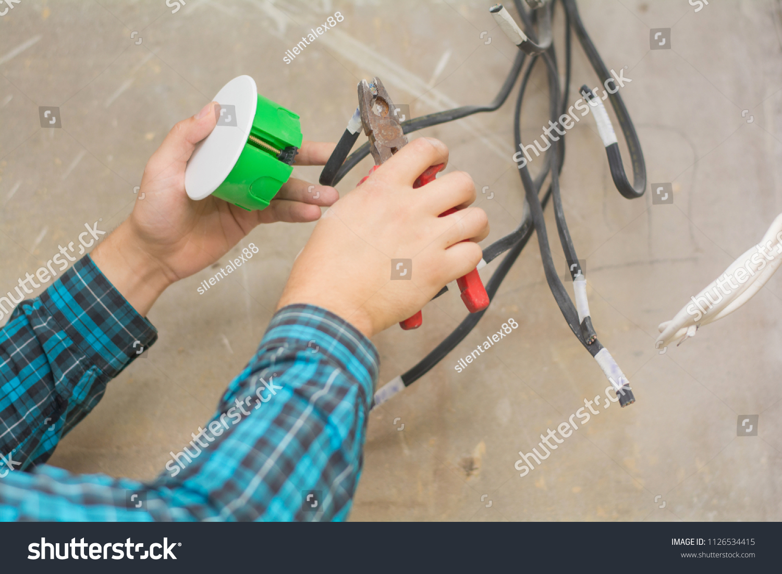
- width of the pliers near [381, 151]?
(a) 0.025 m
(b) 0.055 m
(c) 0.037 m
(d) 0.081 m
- (b)
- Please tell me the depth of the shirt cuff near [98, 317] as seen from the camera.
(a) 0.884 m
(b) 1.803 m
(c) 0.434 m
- (c)
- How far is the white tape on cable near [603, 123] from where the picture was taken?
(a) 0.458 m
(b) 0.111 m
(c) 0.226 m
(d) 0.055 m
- (a)
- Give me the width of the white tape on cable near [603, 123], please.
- 0.010 m
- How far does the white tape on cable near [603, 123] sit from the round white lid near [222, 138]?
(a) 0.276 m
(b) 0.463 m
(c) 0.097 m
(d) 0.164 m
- (a)
